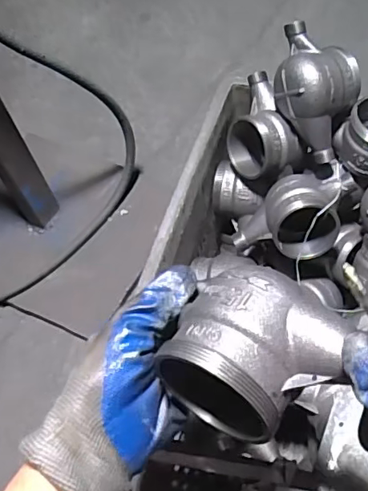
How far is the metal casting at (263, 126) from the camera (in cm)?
66.4
